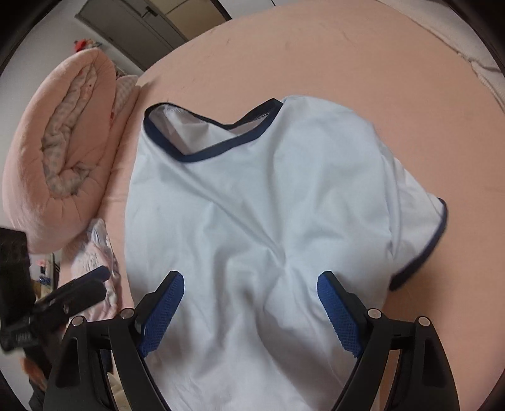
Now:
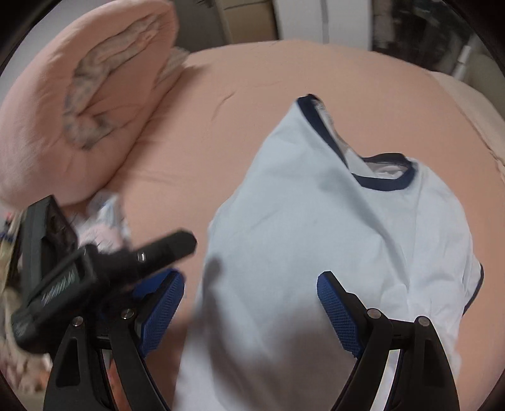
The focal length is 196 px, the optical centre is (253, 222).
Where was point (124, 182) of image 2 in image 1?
[106, 208]
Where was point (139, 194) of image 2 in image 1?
[113, 214]
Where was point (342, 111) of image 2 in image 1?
[248, 80]
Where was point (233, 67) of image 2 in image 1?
[174, 74]
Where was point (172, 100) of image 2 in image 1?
[131, 125]
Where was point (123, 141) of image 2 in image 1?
[99, 176]
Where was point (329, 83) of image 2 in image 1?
[245, 56]
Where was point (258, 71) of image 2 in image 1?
[190, 71]
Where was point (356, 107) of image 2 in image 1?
[264, 69]
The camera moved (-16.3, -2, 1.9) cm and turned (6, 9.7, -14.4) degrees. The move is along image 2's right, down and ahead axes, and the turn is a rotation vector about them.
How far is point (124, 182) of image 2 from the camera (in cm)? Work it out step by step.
Match in image 1: (106, 208)
Lens distortion: too large to triangulate
Depth ≈ 30.6 cm
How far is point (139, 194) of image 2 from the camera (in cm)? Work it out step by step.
Match in image 1: (113, 214)
Lens distortion: too large to triangulate
Depth ≈ 28.0 cm
